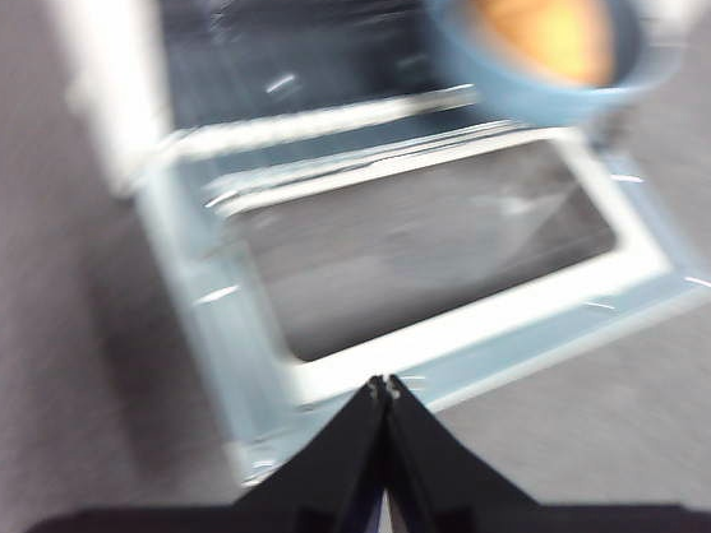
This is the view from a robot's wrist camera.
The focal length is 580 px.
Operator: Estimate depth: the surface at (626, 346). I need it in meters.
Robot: 0.358 m.
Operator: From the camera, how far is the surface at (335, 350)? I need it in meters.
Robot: 0.320 m.
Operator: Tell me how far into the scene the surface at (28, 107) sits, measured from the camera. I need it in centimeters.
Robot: 35.6 cm.
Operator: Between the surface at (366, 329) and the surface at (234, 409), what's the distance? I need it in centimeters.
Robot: 10.3 cm.
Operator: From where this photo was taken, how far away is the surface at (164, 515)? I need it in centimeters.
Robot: 5.7 cm.
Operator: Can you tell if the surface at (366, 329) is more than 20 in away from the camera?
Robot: No.
